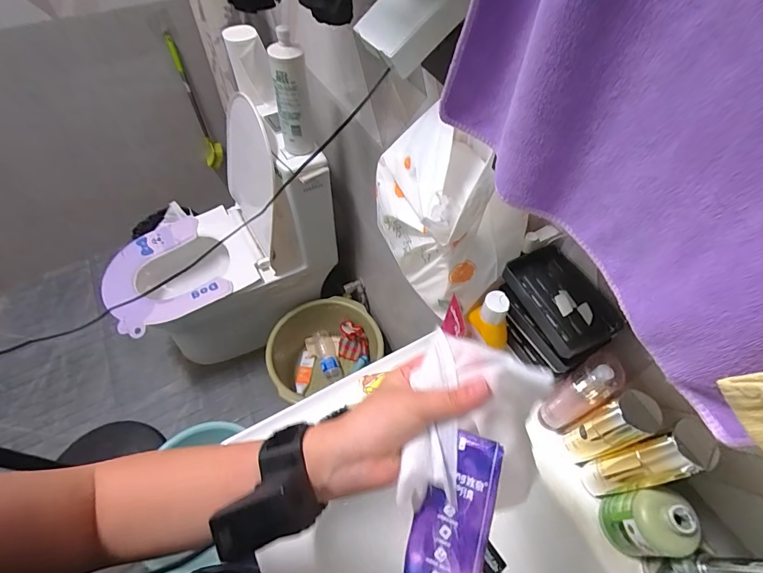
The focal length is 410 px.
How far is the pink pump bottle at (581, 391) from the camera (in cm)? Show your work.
Edge pixels: (543, 425), (620, 362)
Actual size ≈ 12.6 cm
Size in the image = √((620 − 543)² + (425 − 362)²) = 99 px
Depth = focal length × actual size / size in the image = 410 × 12.6 / 99 = 52.2 cm
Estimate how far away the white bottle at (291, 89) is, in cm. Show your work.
Edge pixels: (280, 24), (303, 154)
Actual size ≈ 29.5 cm
Size in the image = √((303 − 280)² + (154 − 24)²) = 132 px
Depth = focal length × actual size / size in the image = 410 × 29.5 / 132 = 91.6 cm
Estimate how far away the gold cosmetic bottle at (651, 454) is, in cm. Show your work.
Edge pixels: (590, 493), (712, 435)
Actual size ≈ 15.7 cm
Size in the image = √((712 − 590)² + (493 − 435)²) = 135 px
Depth = focal length × actual size / size in the image = 410 × 15.7 / 135 = 47.7 cm
